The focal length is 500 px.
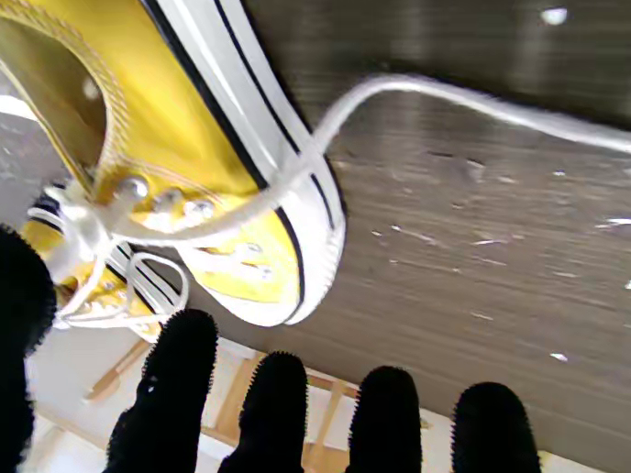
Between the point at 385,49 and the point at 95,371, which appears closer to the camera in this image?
the point at 385,49

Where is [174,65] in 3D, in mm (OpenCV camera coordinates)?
(-41, -49, 144)

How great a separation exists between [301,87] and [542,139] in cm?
8.2

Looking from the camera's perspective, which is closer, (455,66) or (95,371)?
(455,66)

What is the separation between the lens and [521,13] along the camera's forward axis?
0.144 metres

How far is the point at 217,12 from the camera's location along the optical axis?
0.490 feet

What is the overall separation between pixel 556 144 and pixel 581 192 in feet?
0.083

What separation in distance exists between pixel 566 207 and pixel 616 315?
78 mm

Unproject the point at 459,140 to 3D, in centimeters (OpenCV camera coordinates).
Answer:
(4.9, -3.3, 19.1)

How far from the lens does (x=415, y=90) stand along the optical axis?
7.02 inches

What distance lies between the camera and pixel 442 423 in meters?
0.452

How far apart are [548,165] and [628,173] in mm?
22

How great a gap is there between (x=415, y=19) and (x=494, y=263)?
132 mm

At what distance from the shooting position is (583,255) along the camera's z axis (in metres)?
0.221

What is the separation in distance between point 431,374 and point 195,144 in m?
0.306

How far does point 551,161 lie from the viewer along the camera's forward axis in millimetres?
186

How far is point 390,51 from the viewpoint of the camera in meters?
0.167

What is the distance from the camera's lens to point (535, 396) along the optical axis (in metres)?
0.362

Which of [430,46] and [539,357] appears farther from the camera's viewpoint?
[539,357]

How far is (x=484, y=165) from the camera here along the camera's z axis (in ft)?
0.651

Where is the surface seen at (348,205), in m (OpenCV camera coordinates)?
(0.014, -0.014, 0.255)

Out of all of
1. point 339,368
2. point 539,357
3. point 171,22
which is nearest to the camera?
point 171,22

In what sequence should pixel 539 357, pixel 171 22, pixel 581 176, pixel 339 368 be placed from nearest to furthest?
pixel 171 22 < pixel 581 176 < pixel 539 357 < pixel 339 368
